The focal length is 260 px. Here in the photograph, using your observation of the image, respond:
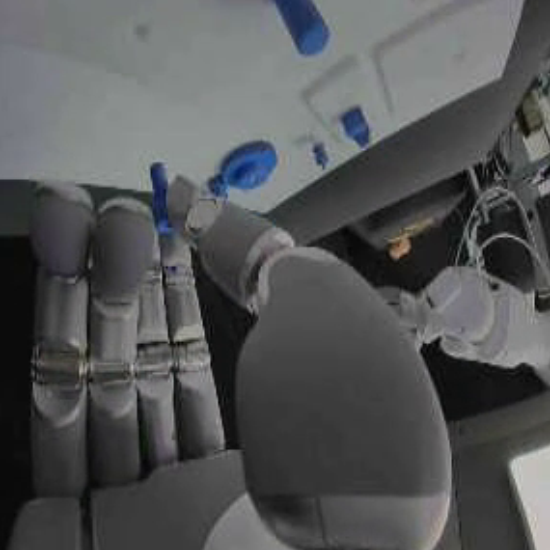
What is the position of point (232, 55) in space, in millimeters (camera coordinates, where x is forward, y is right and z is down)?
(142, -22, -112)

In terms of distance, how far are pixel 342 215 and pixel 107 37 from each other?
2.022ft

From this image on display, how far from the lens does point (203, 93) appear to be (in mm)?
162

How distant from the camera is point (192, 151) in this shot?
0.707 ft

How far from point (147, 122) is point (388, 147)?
33.9 centimetres

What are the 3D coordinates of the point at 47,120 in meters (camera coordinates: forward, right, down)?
(0.108, -0.134, -0.082)

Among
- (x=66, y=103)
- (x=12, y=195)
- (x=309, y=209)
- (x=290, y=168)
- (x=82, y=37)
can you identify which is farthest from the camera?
(x=309, y=209)

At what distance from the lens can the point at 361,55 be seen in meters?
0.177

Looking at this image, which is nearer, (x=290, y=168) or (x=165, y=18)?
(x=165, y=18)

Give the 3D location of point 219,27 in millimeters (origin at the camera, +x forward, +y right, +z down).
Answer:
(120, -26, -112)

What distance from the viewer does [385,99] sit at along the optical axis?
0.788 feet

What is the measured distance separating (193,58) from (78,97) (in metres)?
0.072

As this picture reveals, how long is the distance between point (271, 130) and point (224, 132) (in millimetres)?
47

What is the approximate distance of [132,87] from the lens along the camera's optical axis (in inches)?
5.01

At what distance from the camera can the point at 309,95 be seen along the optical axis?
20.6 centimetres

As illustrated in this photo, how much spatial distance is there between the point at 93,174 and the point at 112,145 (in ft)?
0.114

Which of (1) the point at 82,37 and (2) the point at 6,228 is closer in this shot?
(1) the point at 82,37

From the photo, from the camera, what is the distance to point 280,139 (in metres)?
0.256

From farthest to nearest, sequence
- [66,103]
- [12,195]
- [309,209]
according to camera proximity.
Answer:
1. [309,209]
2. [12,195]
3. [66,103]

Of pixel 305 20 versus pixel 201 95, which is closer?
pixel 305 20

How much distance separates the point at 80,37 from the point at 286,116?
0.574 ft

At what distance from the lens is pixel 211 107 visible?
17.7cm

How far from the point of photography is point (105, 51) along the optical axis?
0.097 metres
